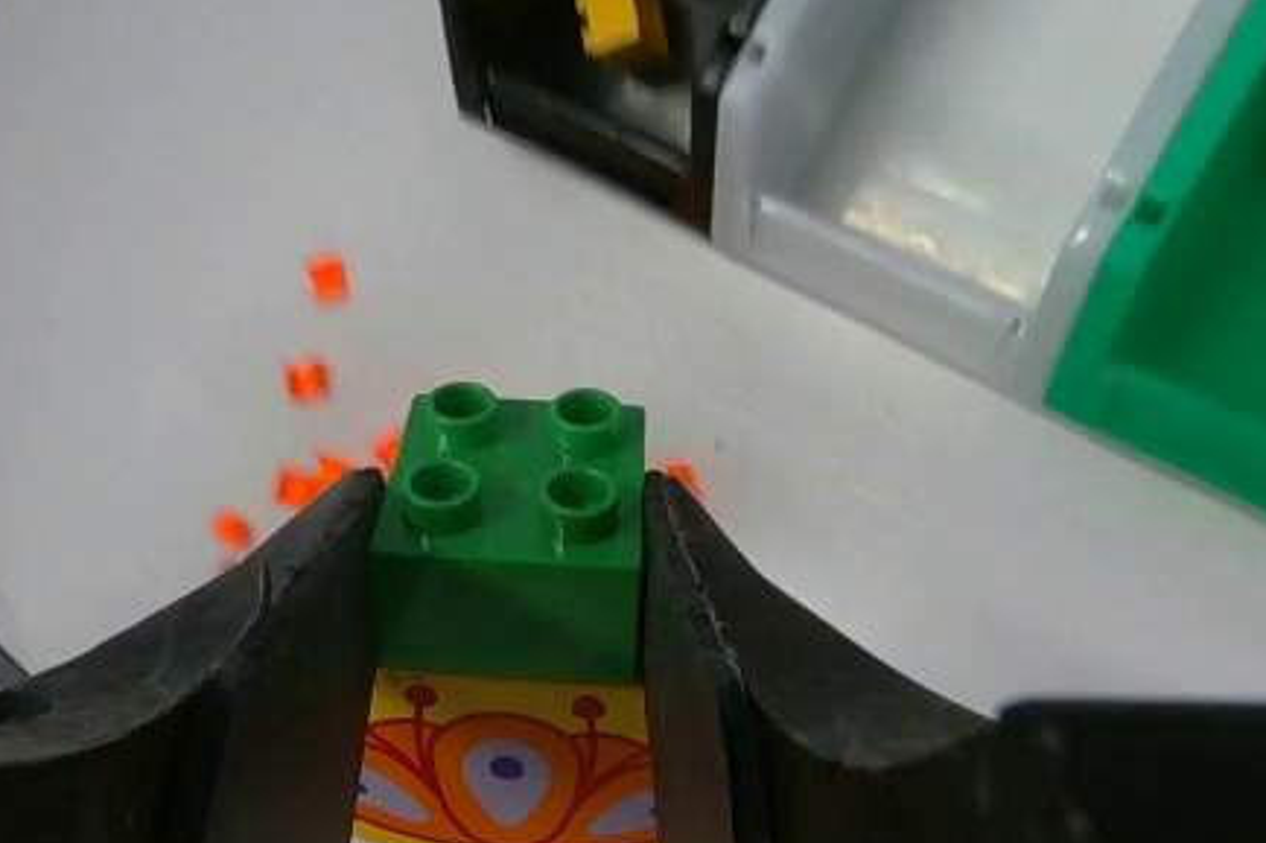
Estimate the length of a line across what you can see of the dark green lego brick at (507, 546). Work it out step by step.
Physical size: about 3.6 cm
Opposite edges: (502, 673), (514, 400)
Size in the image = sqrt((514 - 502)^2 + (673 - 400)^2) = 273 px
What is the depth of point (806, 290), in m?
0.417
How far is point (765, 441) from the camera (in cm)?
41.9
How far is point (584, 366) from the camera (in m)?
0.455
